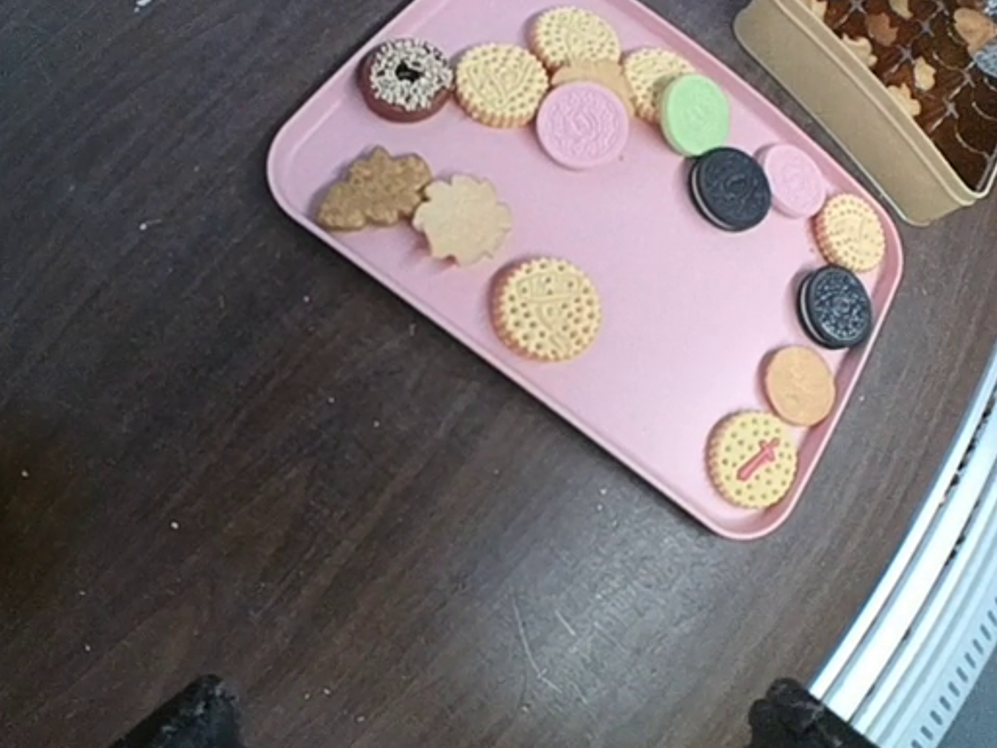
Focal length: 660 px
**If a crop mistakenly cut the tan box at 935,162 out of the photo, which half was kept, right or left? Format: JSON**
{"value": "left"}

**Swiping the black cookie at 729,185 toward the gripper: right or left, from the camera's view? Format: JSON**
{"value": "left"}

